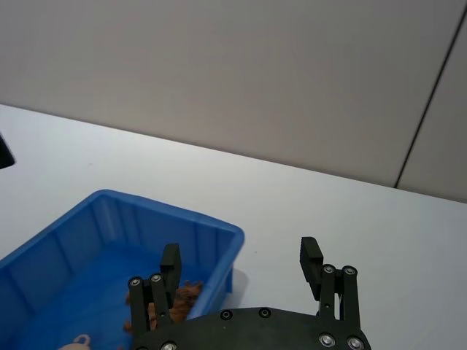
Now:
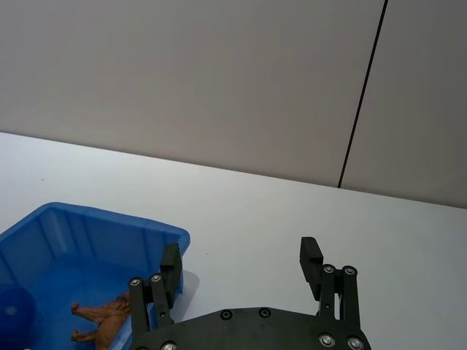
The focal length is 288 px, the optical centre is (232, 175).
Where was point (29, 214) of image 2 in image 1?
[83, 201]
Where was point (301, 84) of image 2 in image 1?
[364, 73]
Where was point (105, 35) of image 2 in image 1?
[156, 19]
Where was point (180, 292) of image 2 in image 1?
[229, 292]
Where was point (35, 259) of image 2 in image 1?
[87, 246]
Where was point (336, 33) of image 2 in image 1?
[412, 15]
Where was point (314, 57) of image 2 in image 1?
[382, 43]
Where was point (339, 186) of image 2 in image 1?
[396, 186]
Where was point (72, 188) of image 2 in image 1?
[119, 174]
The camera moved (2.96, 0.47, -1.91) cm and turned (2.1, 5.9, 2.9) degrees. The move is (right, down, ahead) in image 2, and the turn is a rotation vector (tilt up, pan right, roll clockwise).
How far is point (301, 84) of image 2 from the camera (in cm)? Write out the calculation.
Match in image 1: (364, 73)
Lens distortion: small
With the camera's turn undone = (364, 73) rotated by (-2.1, -5.9, -2.9) degrees = (324, 83)
Parallax in x = 324 - 301 = 23 px
Pixels from centre = 324 - 232 = 92 px
Depth = (focal length * move right - pixels from centre * move ahead) / parallax = (288 * 2.96 - 92 * (-1.91)) / 23 = (852.48 - (-175.72)) / 23 = 1028.2 / 23 = 44.7 cm
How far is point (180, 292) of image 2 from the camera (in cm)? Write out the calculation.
Match in image 1: (229, 292)
Lens distortion: small
With the camera's turn undone = (229, 292) rotated by (-2.1, -5.9, -2.9) degrees = (205, 306)
Parallax in x = 205 - 180 = 25 px
Pixels from centre = 205 - 232 = -27 px
Depth = (focal length * move right - pixels from centre * move ahead) / parallax = (288 * 2.96 - (-27) * (-1.91)) / 25 = (852.48 - 51.57) / 25 = 800.91 / 25 = 32.0 cm
